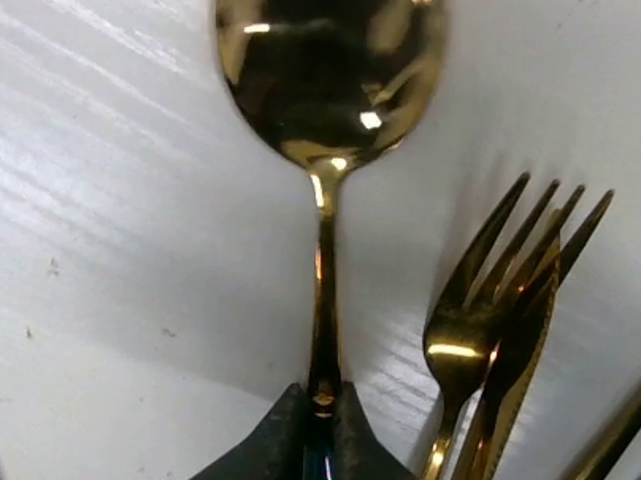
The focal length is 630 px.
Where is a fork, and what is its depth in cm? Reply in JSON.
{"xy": [462, 335], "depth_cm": 14.2}
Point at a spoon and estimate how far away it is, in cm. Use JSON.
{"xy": [332, 24], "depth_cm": 11.0}
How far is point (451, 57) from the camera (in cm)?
11.6
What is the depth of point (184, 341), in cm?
14.2
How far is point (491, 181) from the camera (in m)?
0.13
